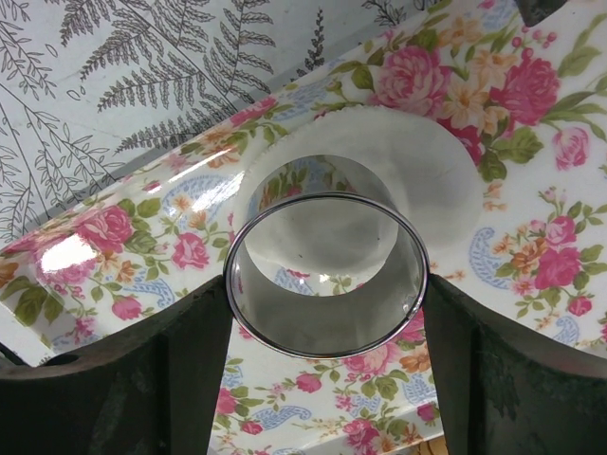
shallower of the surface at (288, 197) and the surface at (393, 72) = surface at (288, 197)
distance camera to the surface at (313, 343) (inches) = 5.9
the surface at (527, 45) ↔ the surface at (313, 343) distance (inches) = 5.5
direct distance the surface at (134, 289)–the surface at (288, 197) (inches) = 4.9
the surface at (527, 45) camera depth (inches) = 6.0
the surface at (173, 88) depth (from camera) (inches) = 6.6
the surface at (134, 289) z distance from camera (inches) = 8.4
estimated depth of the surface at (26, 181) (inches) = 7.3
